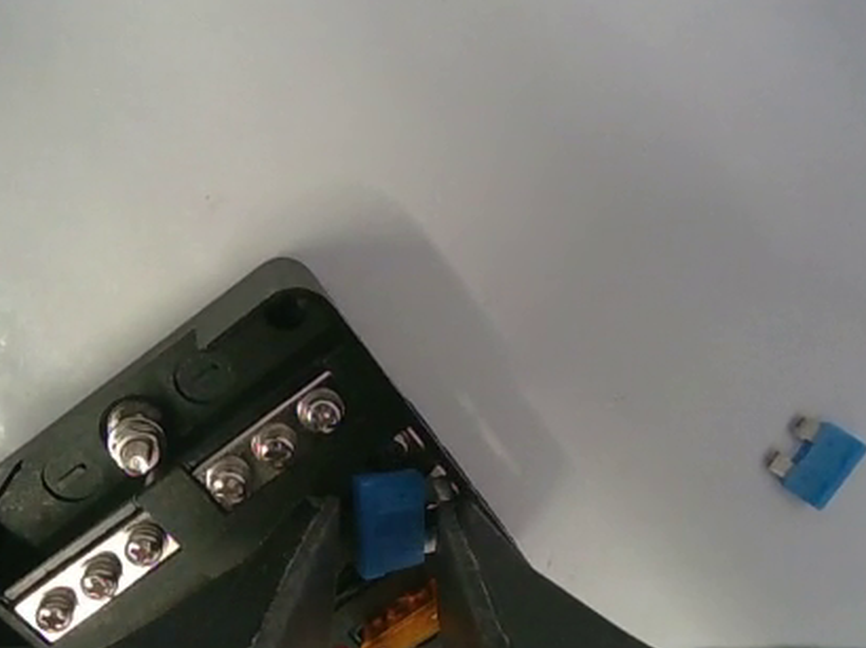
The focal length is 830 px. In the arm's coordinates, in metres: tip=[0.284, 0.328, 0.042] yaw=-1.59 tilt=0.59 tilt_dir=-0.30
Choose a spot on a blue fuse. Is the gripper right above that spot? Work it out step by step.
Blue fuse: at (829, 452)
Where the gripper would land: (369, 515)
Error right in the picture ~ 0.112 m
Error up in the picture ~ -0.006 m (measured in the arm's xy plane; from this camera angle, the point appears above the landing spot)
Picture right, in the arm's axes = (cos(yaw), sin(yaw)) = (cos(-1.59), sin(-1.59)) = (-0.019, -1.000)
Picture up, in the arm's axes = (-sin(yaw), cos(yaw)) = (1.000, -0.019)
Move = error right * picture right + error up * picture up = 0.112 * (-0.019, -1.000) + (-0.006) * (1.000, -0.019) = (-0.008, -0.112) m
Target = tip + move = (0.284, 0.328) + (-0.008, -0.112) = (0.276, 0.216) m
Distance to move = sqrt((-0.008)**2 + (-0.112)**2) = 0.112 m
Lined up (within 0.02 m)? 0.112 >= 0.02, so no
